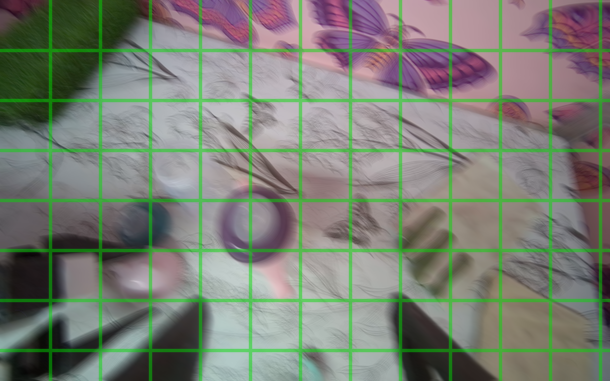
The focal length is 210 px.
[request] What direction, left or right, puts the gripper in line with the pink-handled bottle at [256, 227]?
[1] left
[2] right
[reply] 1
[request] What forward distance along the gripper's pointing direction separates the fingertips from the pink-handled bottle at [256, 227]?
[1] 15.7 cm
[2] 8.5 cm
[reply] 2
